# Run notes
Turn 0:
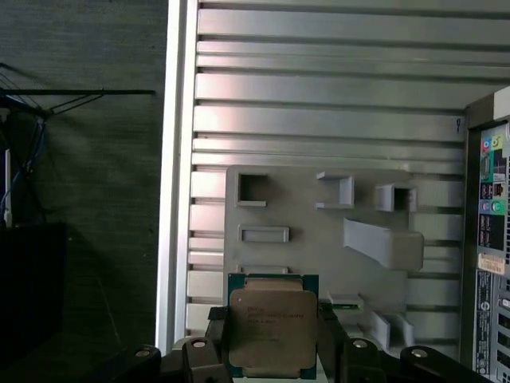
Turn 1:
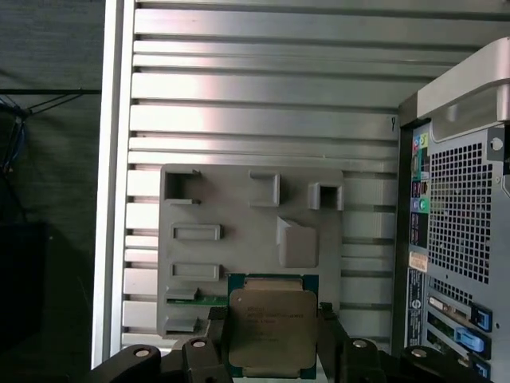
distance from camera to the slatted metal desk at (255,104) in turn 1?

Depth: 38.6cm.

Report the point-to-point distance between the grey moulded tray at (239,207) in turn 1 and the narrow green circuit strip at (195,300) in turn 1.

Just about 11.8cm.

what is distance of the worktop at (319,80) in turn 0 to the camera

Its depth is about 38.3cm.

